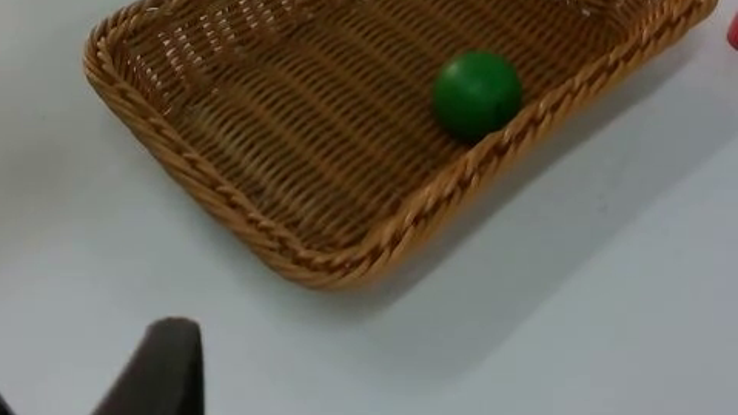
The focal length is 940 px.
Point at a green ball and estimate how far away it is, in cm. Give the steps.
Location: (476, 93)
Edges: (434, 117), (515, 71)
Size in pixels = √((515 − 434)² + (117 − 71)²) = 93 px
True size ≈ 4.5 cm
Distance from the camera = focal length × true size ÷ size in pixels = 940 × 4.5 ÷ 93 = 45.5 cm
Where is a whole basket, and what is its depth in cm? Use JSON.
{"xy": [399, 50], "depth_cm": 53.8}
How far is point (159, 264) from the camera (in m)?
0.46
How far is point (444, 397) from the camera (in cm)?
40.7
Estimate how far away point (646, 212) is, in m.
0.47
